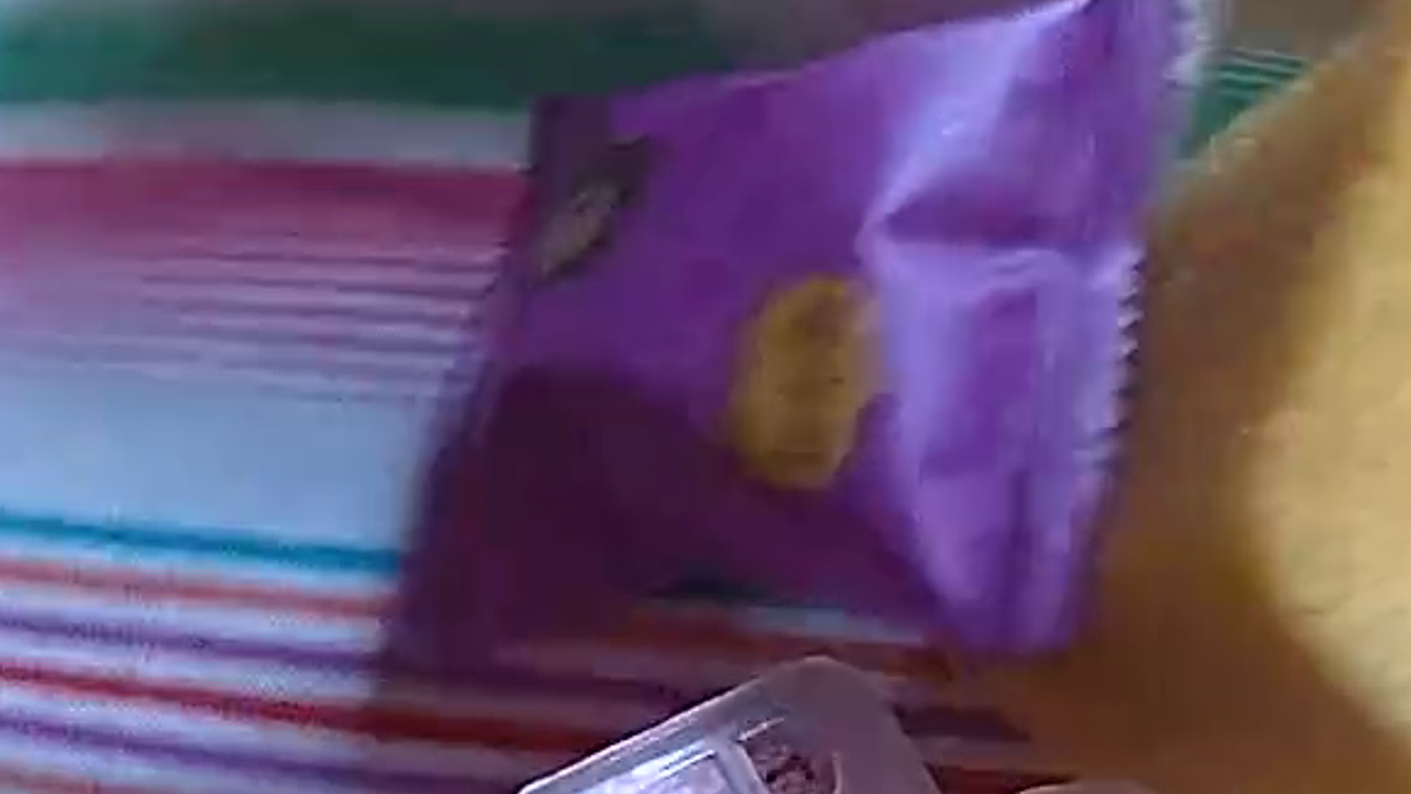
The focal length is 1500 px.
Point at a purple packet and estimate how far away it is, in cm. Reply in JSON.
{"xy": [797, 333], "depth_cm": 10.3}
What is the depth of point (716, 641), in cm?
13.6
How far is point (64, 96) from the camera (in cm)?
14.7
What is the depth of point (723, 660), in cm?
13.5
